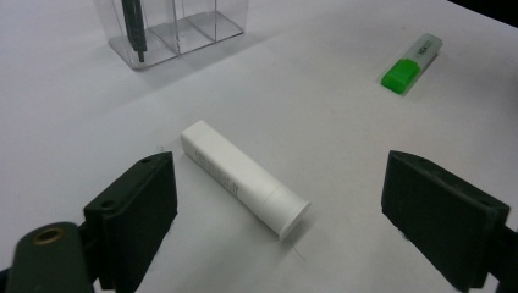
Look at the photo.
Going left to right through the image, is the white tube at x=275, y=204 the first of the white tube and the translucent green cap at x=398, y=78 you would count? yes
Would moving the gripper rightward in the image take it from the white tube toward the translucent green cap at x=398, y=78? yes
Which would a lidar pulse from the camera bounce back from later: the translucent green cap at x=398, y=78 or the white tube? the translucent green cap
